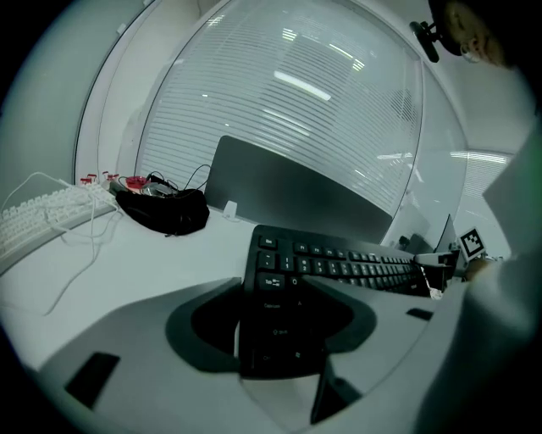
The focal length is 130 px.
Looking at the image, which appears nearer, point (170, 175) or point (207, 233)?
point (207, 233)

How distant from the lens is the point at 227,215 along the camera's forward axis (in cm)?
41.6

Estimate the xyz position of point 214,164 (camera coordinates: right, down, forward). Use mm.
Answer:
(-184, -168, 374)

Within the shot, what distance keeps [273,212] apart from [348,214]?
292mm

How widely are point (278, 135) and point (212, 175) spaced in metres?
0.25

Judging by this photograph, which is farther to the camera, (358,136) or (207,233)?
(358,136)

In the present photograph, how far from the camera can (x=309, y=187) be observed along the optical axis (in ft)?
1.36

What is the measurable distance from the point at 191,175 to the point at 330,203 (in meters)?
0.51

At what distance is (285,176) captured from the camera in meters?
0.40

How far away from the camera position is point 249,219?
442mm

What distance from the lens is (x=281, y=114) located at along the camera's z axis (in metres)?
0.36

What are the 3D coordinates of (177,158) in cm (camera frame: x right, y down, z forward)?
(-33.9, -20.6, 37.4)

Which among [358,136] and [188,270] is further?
[358,136]

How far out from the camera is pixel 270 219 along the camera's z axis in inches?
17.55

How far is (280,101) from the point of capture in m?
0.35

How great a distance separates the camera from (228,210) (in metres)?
0.41

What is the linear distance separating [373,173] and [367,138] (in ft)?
0.48
